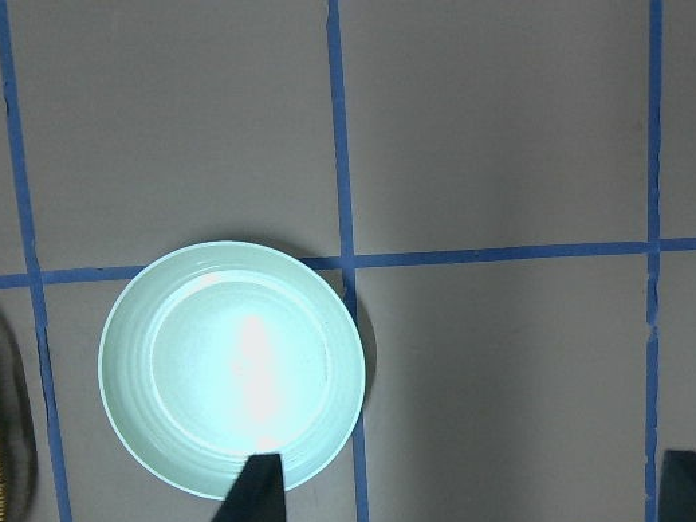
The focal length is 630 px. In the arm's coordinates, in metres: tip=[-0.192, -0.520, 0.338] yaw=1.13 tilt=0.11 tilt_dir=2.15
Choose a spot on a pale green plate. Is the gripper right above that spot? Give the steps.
Pale green plate: pixel (231, 352)
Spot straight below the gripper: (424, 322)
Gap right in the picture: about -0.148 m
Gap up in the picture: about -0.018 m
Picture right, in the arm's axes = (cos(yaw), sin(yaw)) = (cos(1.13), sin(1.13)) = (0.427, 0.904)
Picture up, in the arm's axes = (-sin(yaw), cos(yaw)) = (-0.904, 0.427)
Move = gap right * picture right + gap up * picture up = -0.148 * (0.427, 0.904) + (-0.018) * (-0.904, 0.427) = (-0.047, -0.141) m
New position = tip + move = (-0.192, -0.520) + (-0.047, -0.141) = (-0.239, -0.661) m
Length of the move = sqrt((-0.047)^2 + (-0.141)^2) = 0.149 m
Lined up (within 0.02 m)? 0.149 >= 0.02, so no
